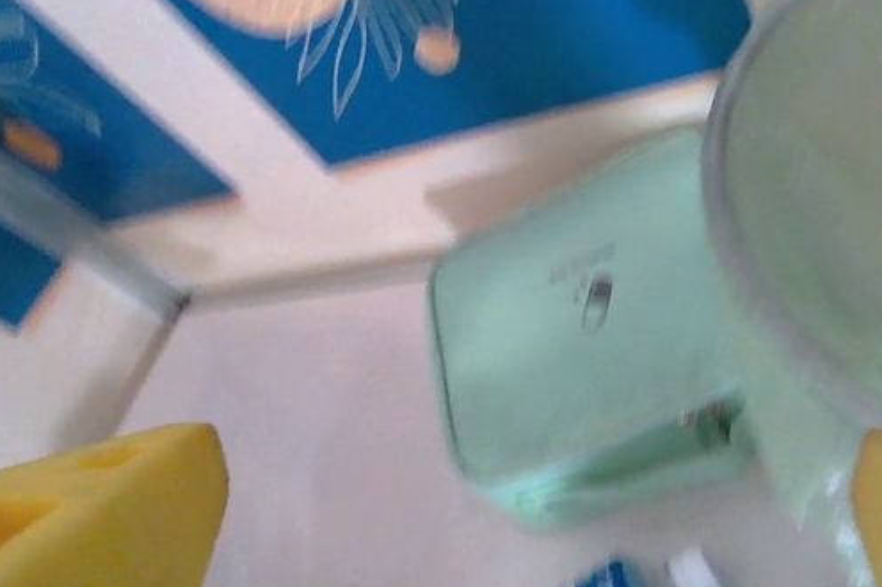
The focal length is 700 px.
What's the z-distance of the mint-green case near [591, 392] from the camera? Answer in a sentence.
The mint-green case near [591, 392] appears at a camera distance of 43.5 centimeters.

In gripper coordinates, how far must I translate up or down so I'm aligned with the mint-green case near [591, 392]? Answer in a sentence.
For the arm to point straight at the mint-green case near [591, 392], its up/down shift in the gripper's own frame is 22.5 centimeters down.

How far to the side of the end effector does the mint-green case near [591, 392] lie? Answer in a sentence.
The arm's lateral step to align the jaws with the mint-green case near [591, 392] is 3.4 centimeters to the right.

